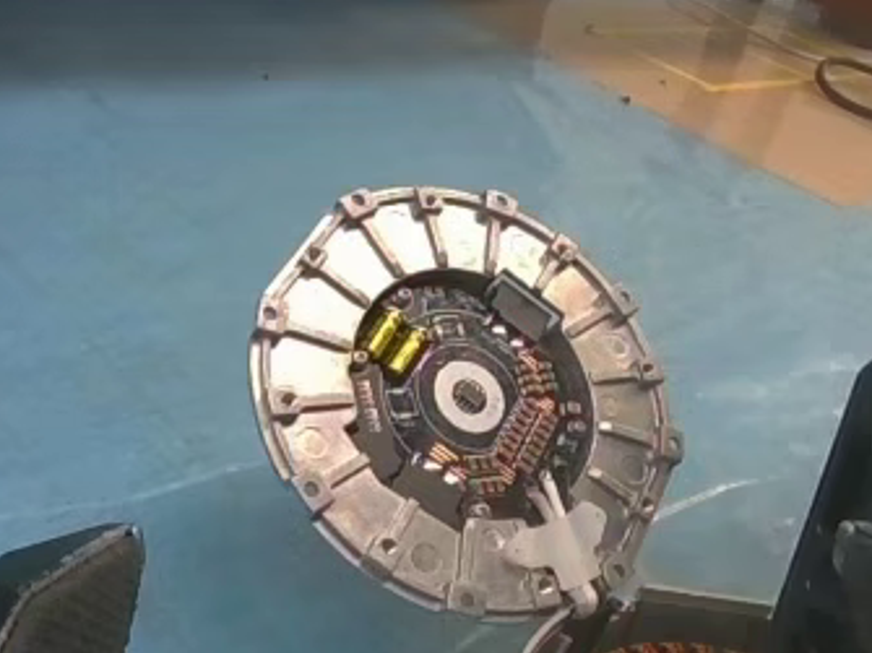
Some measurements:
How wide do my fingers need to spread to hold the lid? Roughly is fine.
9 centimeters
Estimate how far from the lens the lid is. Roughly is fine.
21 centimeters
